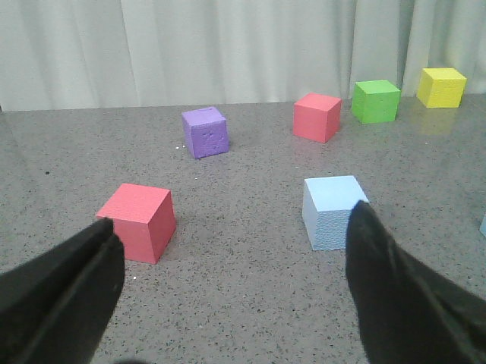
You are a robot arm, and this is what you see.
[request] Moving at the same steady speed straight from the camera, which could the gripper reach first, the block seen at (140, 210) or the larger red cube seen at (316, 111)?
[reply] the block
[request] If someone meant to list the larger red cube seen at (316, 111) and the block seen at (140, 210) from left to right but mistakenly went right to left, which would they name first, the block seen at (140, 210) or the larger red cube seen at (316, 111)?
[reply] the larger red cube
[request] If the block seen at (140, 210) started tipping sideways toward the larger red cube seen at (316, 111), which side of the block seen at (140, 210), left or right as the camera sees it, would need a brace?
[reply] right
